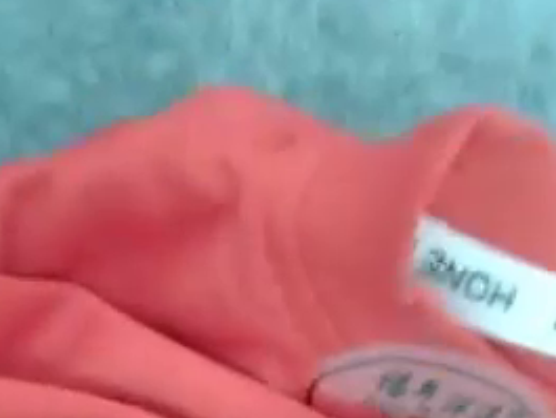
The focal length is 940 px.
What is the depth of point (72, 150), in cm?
12.7
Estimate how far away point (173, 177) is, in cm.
12.3
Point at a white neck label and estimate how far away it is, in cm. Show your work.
Location: (538, 309)
Endpoints: (501, 339), (530, 264)
Size in pixels = √((530 − 501)² + (339 − 264)²) = 80 px
Real size ≈ 1.1 cm
Depth = focal length × real size ÷ size in pixels = 940 × 1.1 ÷ 80 = 12.9 cm
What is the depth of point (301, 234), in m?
0.127
